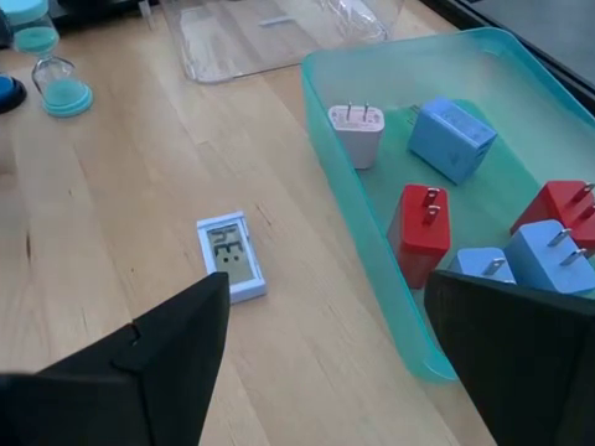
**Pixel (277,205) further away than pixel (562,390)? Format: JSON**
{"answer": true}

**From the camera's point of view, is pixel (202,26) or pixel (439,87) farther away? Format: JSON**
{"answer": "pixel (202,26)"}

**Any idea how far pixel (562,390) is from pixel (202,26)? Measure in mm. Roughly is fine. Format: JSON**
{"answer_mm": 495}

